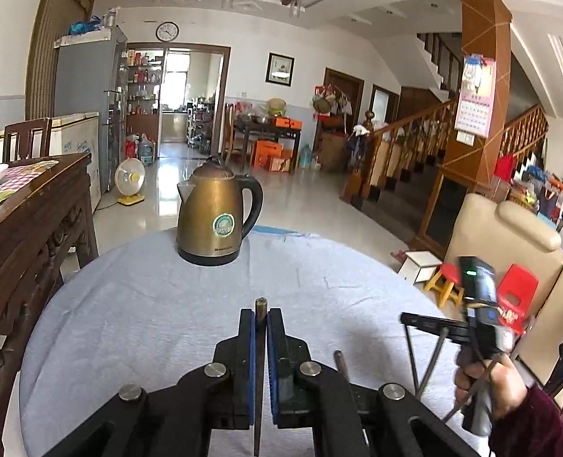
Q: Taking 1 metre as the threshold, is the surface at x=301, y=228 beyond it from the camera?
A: Yes
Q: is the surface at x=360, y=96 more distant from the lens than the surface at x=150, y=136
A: Yes
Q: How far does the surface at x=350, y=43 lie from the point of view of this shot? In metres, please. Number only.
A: 4.27
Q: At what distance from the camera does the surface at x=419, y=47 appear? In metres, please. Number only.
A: 3.65
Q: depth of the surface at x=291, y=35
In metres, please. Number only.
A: 3.91
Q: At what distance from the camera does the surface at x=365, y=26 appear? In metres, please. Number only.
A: 3.66
